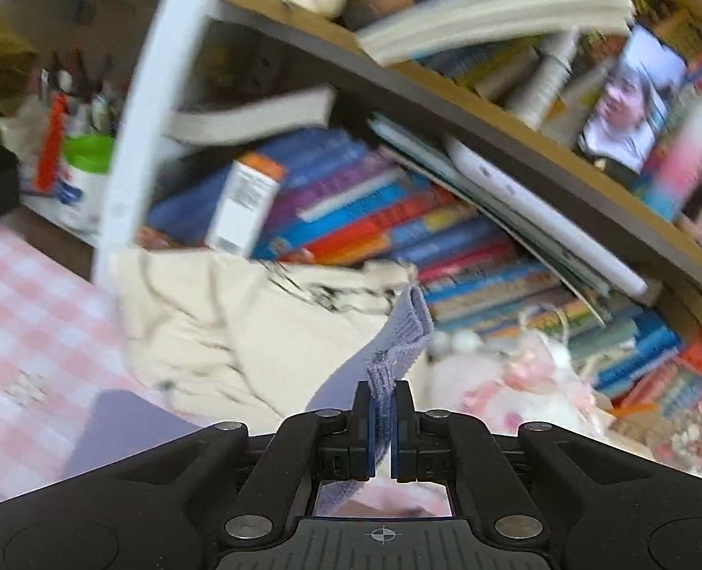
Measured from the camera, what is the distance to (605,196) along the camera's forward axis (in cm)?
35.0

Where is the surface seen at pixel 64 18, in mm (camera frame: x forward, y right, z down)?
(585, -509, -456)

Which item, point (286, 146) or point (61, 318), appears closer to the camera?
point (61, 318)

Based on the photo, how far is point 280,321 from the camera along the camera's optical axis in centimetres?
41.9

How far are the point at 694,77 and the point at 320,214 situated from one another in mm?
423

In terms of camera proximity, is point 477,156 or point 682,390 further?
point 682,390

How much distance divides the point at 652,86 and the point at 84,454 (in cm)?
58.9

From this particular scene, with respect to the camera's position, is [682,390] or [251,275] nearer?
[251,275]

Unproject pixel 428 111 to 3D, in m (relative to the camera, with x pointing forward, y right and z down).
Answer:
(0.472, 0.082, -0.189)

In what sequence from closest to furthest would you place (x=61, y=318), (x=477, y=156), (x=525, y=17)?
(x=525, y=17), (x=477, y=156), (x=61, y=318)

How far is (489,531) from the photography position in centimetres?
5.8

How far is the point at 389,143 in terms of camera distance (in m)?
0.41

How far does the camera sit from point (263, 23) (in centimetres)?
43.3

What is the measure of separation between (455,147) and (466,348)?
18.9 centimetres

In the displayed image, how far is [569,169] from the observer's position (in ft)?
1.13

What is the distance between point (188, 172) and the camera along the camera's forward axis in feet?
1.65

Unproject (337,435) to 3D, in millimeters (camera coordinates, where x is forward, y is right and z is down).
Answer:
(101, -3, 34)

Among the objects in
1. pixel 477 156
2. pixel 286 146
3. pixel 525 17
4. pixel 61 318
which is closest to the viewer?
pixel 525 17

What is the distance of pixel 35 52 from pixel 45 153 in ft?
0.45

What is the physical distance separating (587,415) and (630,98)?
30.3 centimetres

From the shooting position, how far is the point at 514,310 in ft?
1.58

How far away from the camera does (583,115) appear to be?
0.38m

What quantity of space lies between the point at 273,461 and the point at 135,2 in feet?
2.55
